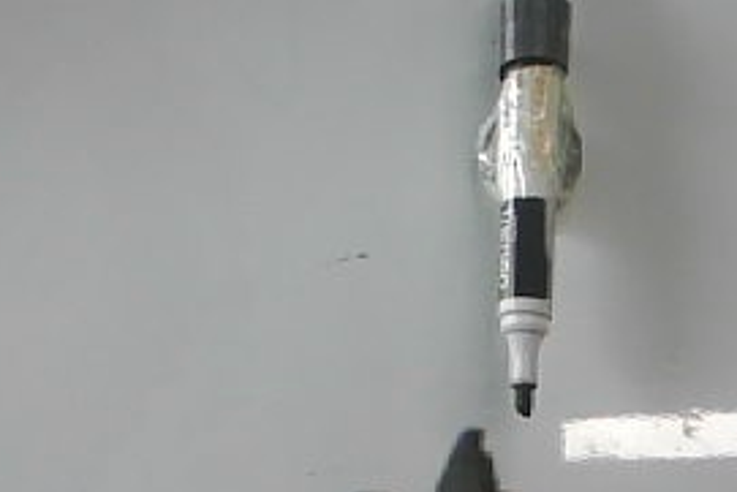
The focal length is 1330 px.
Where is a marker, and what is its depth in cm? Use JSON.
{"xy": [528, 142], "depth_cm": 36.3}
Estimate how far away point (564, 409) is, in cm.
37.1
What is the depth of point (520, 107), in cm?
36.6
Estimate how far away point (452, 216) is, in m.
0.384
